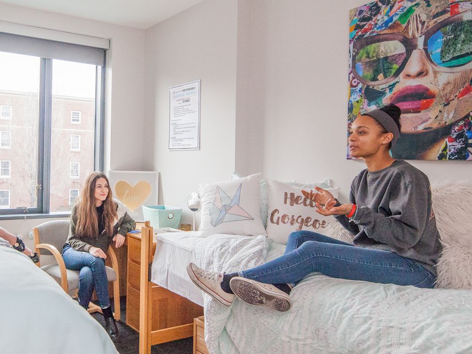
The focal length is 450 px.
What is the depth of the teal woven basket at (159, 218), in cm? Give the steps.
Edges: (143, 216), (181, 217)
Physical size ≈ 31.9 cm
Size in the image = √((181 − 143)² + (217 − 216)²) = 38 px
Distance = focal length × physical size ÷ size in the image = 450 × 31.9 ÷ 38 = 377.8 cm
